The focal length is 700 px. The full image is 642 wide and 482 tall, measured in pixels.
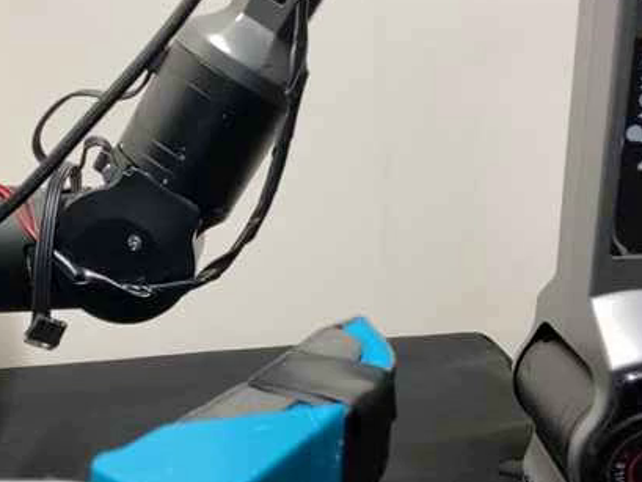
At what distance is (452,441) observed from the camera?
22.95 inches

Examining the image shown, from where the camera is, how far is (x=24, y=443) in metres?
0.608

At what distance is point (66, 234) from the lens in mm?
316

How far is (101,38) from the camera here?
69.0 centimetres

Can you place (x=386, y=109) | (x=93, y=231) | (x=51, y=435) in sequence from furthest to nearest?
1. (x=386, y=109)
2. (x=51, y=435)
3. (x=93, y=231)

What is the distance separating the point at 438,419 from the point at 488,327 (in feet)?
0.736

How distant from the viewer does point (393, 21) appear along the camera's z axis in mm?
735

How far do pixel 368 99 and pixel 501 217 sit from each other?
0.196 m

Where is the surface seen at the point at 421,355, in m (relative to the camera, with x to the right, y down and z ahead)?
(0.106, 0.122, 0.753)

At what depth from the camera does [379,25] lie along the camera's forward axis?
73.4cm

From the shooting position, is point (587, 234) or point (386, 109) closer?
point (587, 234)

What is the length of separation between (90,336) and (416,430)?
0.384 meters

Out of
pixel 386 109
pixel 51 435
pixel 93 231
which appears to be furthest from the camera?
pixel 386 109

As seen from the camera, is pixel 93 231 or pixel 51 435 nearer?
pixel 93 231

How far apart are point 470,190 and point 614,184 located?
0.458 m

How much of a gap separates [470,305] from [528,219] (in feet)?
0.371

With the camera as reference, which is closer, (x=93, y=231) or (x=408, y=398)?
(x=93, y=231)

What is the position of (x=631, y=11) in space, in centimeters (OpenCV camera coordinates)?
(12.6, -9.3, 30.9)

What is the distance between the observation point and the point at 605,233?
33.1 centimetres

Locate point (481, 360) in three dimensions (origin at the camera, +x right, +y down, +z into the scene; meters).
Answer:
(0.165, 0.124, 0.743)

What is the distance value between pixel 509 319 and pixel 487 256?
7.9cm

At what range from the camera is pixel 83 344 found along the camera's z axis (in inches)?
30.33

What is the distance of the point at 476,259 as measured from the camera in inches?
31.49
